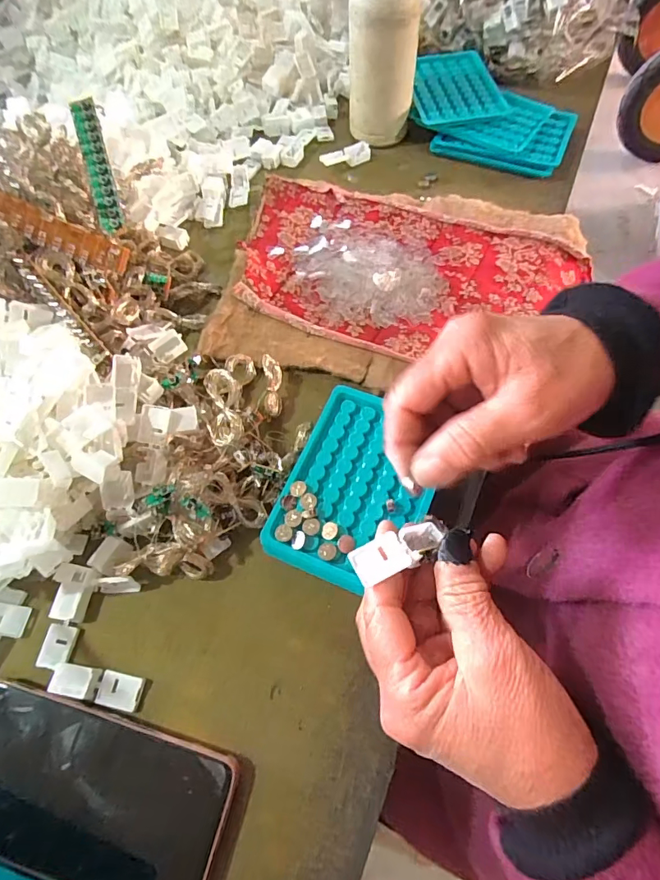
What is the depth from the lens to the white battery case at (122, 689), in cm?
28.9
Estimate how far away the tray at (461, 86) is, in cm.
51.5
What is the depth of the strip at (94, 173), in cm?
39.1
